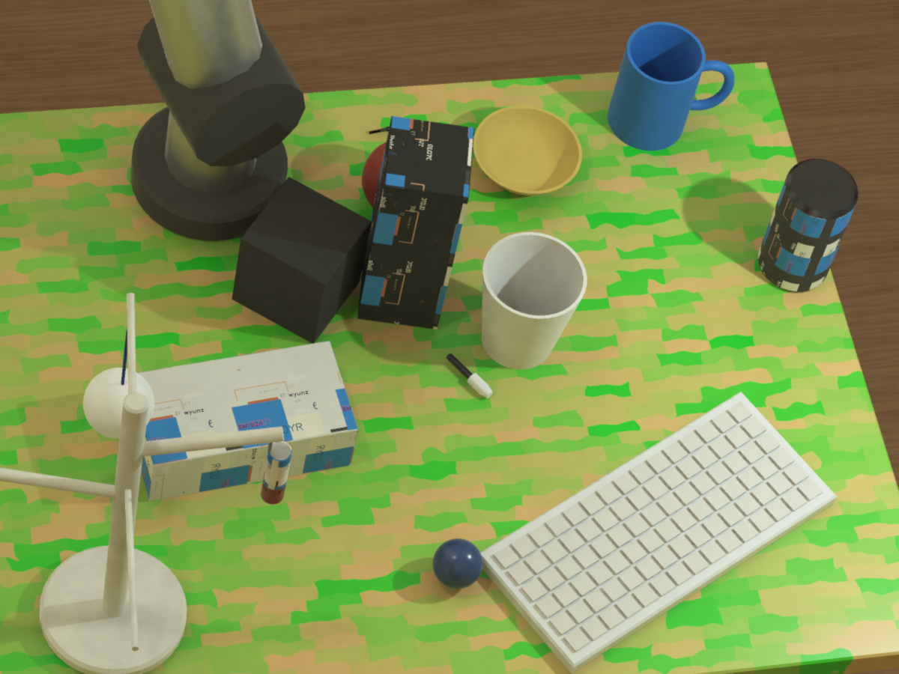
depth from camera for the can located at x=807, y=225
Answer in a sentence.
The can located at x=807, y=225 appears at a camera distance of 9.4 ft.
From where this photo was taken, how far away is the spot at x=304, y=541? Answer in a sentence.
From the lens, the spot at x=304, y=541 is about 9.0 ft away.
How far does the ball located at x=110, y=401 lie from the point of view of this shot? Answer in a sentence.
The z-distance from the camera to the ball located at x=110, y=401 is 8.4 ft.
